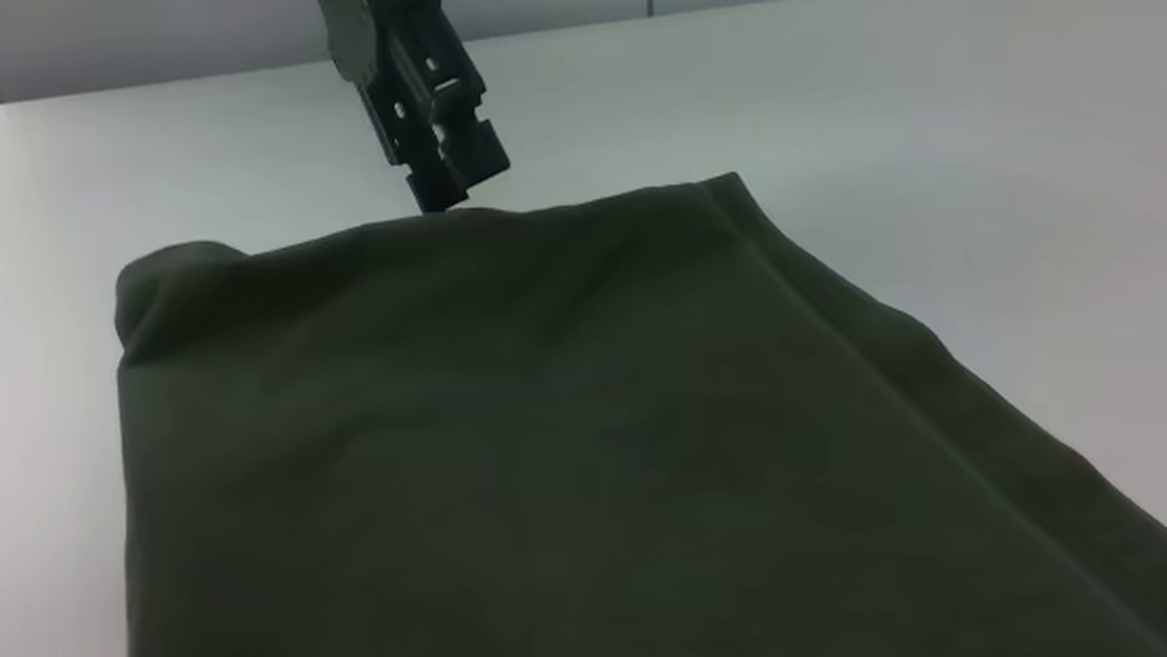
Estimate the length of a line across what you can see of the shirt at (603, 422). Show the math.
True size ~ 28.2 cm
Opposite edges: (120, 422), (1033, 422)
Size in the image = 1033 - 120 = 913 px
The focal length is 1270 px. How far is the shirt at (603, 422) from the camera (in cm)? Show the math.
Depth = focal length * true size / size in the image = 1270 * 28.2 / 913 = 39.2 cm
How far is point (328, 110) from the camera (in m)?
0.680
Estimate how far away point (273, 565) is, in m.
0.342
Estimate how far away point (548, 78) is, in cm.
70.4
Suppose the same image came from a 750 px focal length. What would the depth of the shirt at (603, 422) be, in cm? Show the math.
Depth = focal length * true size / size in the image = 750 * 28.2 / 913 = 23.2 cm
